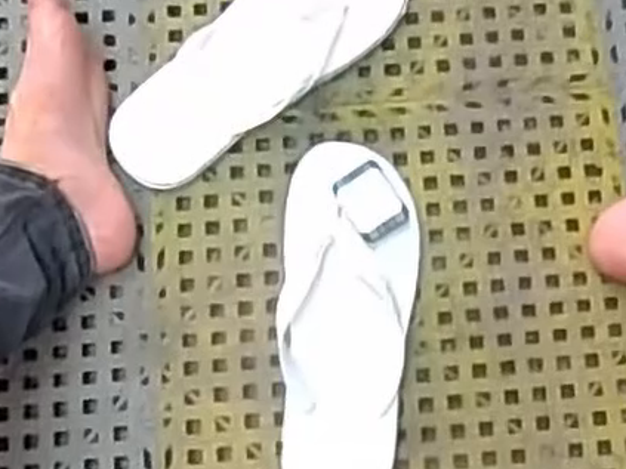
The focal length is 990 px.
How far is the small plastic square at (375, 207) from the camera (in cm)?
77.0
